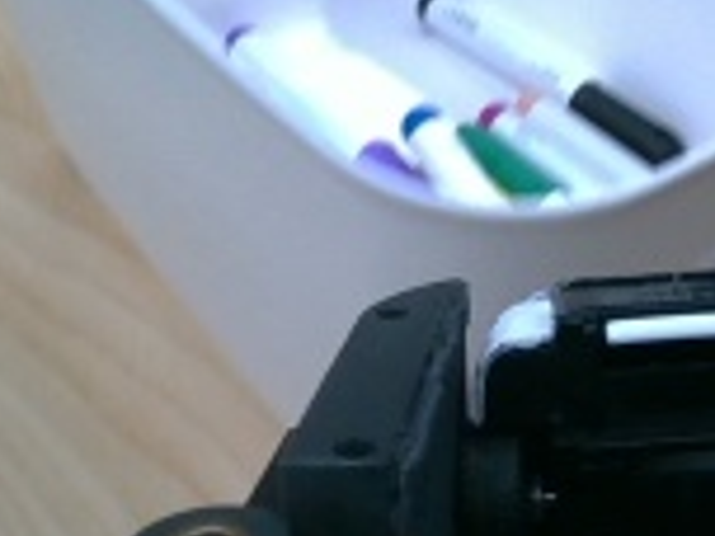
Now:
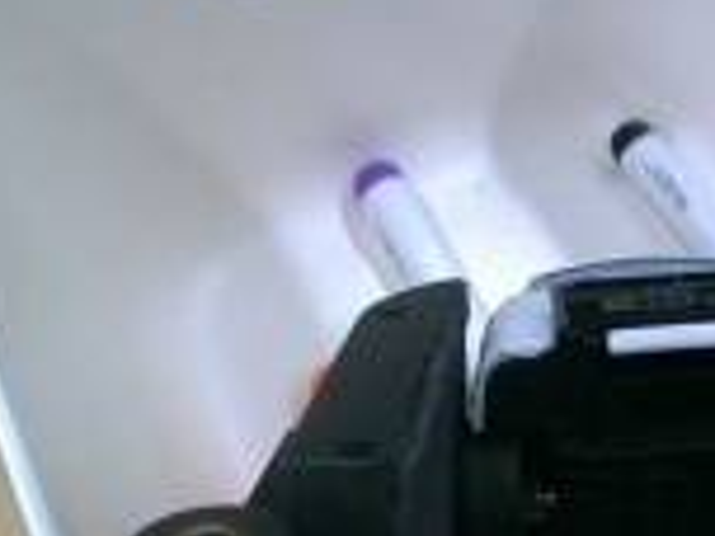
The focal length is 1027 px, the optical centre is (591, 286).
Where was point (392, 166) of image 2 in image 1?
[254, 27]
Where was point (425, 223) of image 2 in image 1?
[287, 68]
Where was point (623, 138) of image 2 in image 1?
out of view
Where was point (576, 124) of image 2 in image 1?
out of view
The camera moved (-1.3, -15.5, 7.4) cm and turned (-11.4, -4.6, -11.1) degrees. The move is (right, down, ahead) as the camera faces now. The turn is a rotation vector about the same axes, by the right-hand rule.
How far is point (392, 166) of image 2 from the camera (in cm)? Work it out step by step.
Same point in image 1: (254, 27)
Lens distortion: small
With the camera's turn undone = (254, 27) rotated by (11.4, 4.6, 11.1) degrees = (399, -253)
Parallax in y = -253 - 166 = -419 px
Pixels from centre = -253 - 286 = -539 px
Depth = (focal length * move down - pixels from centre * move ahead) / parallax = (1027 * (-15.5) - (-539) * 7.4) / (-419) = (-15918.5 - (-3988.6)) / (-419) = -11929.9 / (-419) = 28.5 cm
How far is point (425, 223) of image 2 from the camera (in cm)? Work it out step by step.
Same point in image 1: (287, 68)
Lens distortion: small
With the camera's turn undone = (287, 68) rotated by (11.4, 4.6, 11.1) degrees = (427, -201)
Parallax in y = -201 - 223 = -424 px
Pixels from centre = -201 - 286 = -487 px
Depth = (focal length * move down - pixels from centre * move ahead) / parallax = (1027 * (-15.5) - (-487) * 7.4) / (-424) = (-15918.5 - (-3603.8)) / (-424) = -12314.7 / (-424) = 29.0 cm
